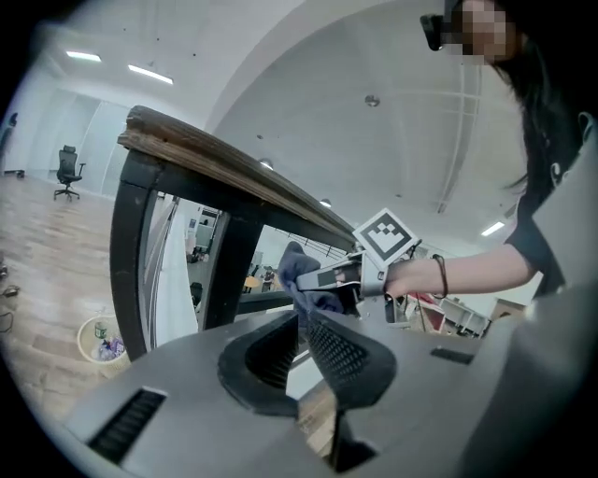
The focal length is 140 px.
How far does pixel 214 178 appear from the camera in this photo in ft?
0.486

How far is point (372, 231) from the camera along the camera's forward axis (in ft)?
0.622

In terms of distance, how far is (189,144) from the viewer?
0.111 meters

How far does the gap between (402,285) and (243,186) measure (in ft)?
0.883

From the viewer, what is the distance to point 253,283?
20.161ft

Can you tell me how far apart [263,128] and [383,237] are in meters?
4.768

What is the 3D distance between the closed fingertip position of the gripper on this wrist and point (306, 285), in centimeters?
11.8

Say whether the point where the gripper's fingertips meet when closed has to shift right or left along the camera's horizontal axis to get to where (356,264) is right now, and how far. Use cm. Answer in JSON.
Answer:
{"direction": "right", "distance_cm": 7.5}

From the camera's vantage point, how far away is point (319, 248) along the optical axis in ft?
25.131

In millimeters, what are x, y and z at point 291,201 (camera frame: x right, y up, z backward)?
(-18, 69, -241)

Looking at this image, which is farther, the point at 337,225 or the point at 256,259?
the point at 256,259

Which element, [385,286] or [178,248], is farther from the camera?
[178,248]

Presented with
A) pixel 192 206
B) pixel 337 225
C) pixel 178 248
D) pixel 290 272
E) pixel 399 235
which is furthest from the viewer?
pixel 192 206

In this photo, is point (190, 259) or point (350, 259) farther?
point (190, 259)

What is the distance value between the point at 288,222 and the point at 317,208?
7.7 cm

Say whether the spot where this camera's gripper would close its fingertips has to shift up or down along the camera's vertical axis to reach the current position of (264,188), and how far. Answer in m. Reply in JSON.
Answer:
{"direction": "up", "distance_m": 0.130}

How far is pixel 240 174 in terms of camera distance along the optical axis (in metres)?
0.165

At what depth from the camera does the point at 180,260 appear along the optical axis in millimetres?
1454

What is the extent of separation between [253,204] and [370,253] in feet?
0.593

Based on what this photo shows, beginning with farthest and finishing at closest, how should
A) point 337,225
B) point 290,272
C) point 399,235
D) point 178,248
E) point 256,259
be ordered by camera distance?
point 256,259 > point 178,248 > point 337,225 > point 290,272 > point 399,235

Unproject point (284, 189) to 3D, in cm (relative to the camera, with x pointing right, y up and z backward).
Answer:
(-2.8, 8.4, -22.1)

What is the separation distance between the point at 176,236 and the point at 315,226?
2785 millimetres

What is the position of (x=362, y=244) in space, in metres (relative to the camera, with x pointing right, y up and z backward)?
(0.085, -0.005, -0.189)

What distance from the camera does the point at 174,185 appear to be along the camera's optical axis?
0.123 meters

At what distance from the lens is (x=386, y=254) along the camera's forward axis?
0.171 metres

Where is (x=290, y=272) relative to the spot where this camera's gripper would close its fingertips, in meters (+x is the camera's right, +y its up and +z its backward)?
(-0.027, 0.001, -0.118)

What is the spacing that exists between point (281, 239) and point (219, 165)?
9.330m
